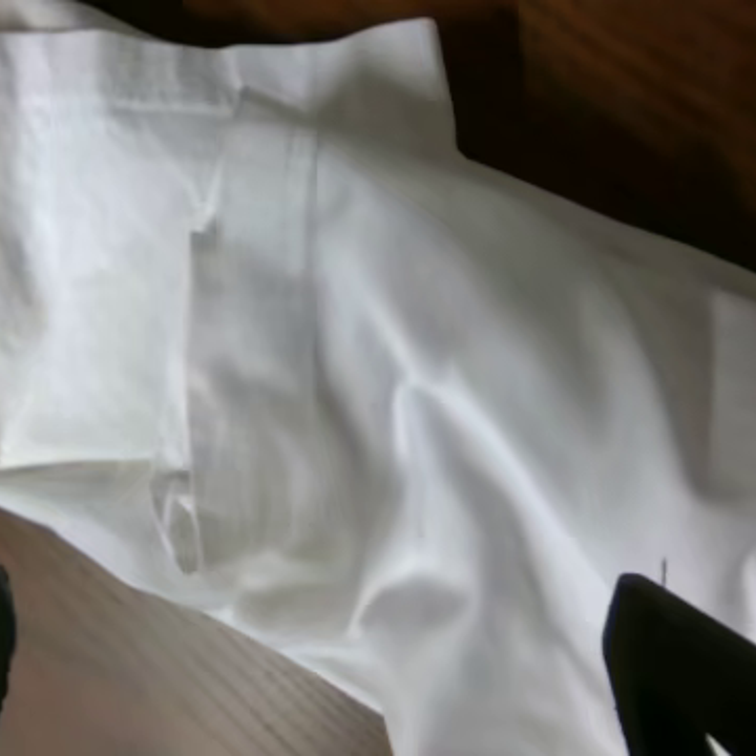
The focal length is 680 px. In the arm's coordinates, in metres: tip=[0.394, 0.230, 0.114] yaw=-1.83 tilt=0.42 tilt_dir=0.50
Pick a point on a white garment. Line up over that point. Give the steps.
White garment: at (374, 397)
Spot straight below the gripper: (410, 471)
Error right in the picture ≈ -0.009 m
Error up in the picture ≈ 0.018 m
Picture right, in the arm's axes = (cos(yaw), sin(yaw)) = (cos(-1.83), sin(-1.83)) = (-0.256, -0.967)
Picture up, in the arm's axes = (-sin(yaw), cos(yaw)) = (0.967, -0.256)
Move = error right × picture right + error up × picture up = -0.009 × (-0.256, -0.967) + 0.018 × (0.967, -0.256) = (0.020, 0.004) m
Goal = tip + move = (0.394, 0.230) + (0.020, 0.004) = (0.414, 0.234) m
Distance to move = √(0.020² + 0.004²) = 0.02040 m
Lined up to begin with (within 0.02 m)? 0.02040 ≥ 0.02, so no
